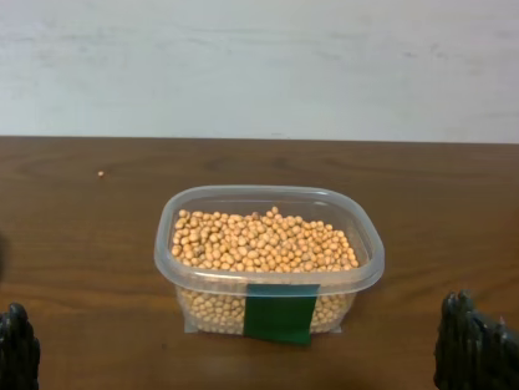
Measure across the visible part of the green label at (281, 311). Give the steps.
Physical span ~ 4.5 cm
Edges: (246, 308), (311, 315)
Span in pixels = sqrt((311 - 246)**2 + (315 - 308)**2) = 65 px
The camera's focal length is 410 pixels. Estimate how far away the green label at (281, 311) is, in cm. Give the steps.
Distance = focal length * physical span / span in pixels = 410 * 4.5 / 65 = 28.4 cm
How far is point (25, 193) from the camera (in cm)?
46.7
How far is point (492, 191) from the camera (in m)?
0.498
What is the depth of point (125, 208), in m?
0.445
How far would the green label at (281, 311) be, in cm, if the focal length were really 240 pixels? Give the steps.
Distance = focal length * physical span / span in pixels = 240 * 4.5 / 65 = 16.6 cm
